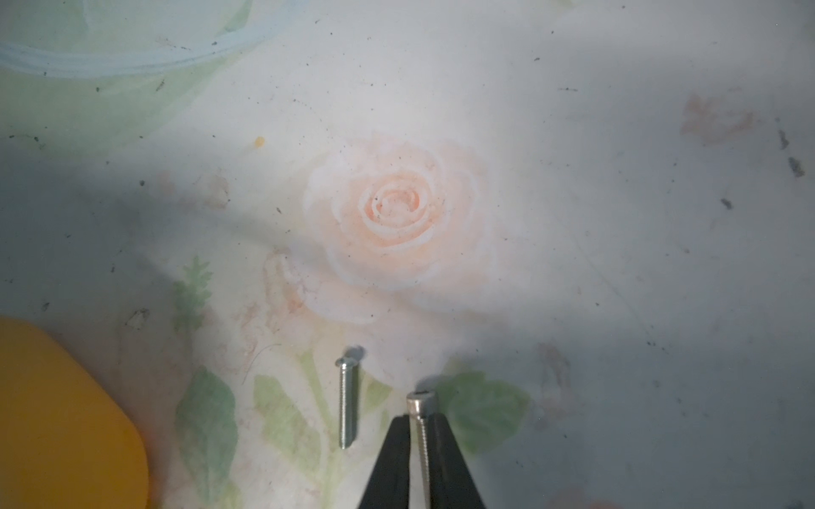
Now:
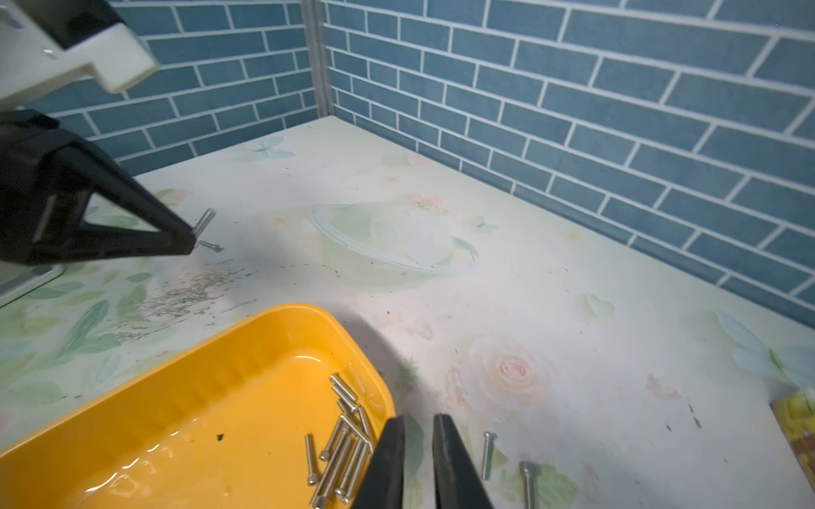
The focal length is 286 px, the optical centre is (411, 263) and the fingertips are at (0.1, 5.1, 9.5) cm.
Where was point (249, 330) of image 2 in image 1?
out of view
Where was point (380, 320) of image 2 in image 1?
[131, 205]
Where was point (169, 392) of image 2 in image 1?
out of view
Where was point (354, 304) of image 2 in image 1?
[78, 194]
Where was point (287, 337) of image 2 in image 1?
out of view
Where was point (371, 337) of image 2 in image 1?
[118, 248]
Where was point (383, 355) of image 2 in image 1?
[144, 274]
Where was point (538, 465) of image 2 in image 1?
[449, 378]
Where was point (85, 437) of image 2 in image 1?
out of view
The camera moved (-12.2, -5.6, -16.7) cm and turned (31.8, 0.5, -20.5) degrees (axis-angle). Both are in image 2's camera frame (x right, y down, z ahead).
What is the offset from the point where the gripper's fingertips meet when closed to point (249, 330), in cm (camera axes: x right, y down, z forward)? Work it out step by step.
In image 1: out of view, so can't triangulate
Estimated depth ≈ 25.6 cm
Right of the camera ≈ -14.6 cm
Down from the camera ≈ 5.5 cm
Offset = (right, down, depth) - fingertips = (-14.6, 5.5, 25.6) - (0.1, 5.1, 9.5) = (-14.7, 0.4, 16.1) cm
Between the fingers? no
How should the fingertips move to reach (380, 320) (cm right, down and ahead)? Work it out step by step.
In image 1: (131, 205)
Lens distortion: small
Without the rotation = (131, 205) rotated by (-31.8, -0.5, 20.5) degrees = (149, 270)
Disparity in x = 149 - 380 = -231 px
Pixels from centre = 149 - 411 = -262 px
Depth = (focal length × move right - pixels from centre × move ahead) / disparity = (286 × (-12.2) - (-262) × (-16.7)) / (-231) = (-3489.2 - 4375.4) / (-231) = -7864.6 / (-231) = 34.0 cm
Right of the camera ≈ -3.6 cm
Down from the camera ≈ 6.3 cm
Offset = (right, down, depth) - fingertips = (-3.6, 6.3, 34.0) - (0.1, 5.1, 9.5) = (-3.7, 1.2, 24.5) cm
Between the fingers? no
